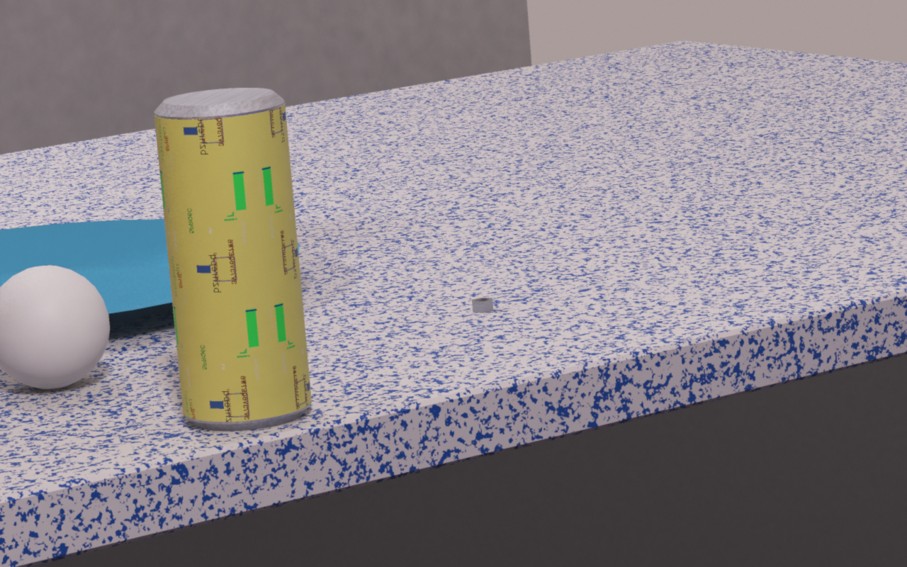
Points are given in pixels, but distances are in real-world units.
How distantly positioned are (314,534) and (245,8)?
1687mm

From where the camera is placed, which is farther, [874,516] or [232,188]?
[874,516]

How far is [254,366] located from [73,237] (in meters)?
0.430

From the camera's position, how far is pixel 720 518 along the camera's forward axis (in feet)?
15.026

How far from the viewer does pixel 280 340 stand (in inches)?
51.54

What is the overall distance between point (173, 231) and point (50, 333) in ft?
0.364

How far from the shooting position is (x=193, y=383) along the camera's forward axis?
1.315 m

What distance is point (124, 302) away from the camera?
157.4cm

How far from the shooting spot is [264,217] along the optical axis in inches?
51.09

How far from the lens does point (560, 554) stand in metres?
4.465

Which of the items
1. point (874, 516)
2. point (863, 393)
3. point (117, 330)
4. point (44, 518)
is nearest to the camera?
point (44, 518)

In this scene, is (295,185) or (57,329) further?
(295,185)

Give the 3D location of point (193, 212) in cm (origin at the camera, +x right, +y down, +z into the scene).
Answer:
(-10.4, -2.9, 129.5)

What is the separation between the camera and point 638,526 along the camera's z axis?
457.0cm

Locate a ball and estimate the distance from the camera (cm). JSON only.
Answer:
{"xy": [51, 327], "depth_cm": 138.9}

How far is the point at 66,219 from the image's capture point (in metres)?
1.845

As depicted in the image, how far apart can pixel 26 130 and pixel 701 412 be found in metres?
1.315

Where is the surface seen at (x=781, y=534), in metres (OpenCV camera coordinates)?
(0.454, 0.348, 4.475)
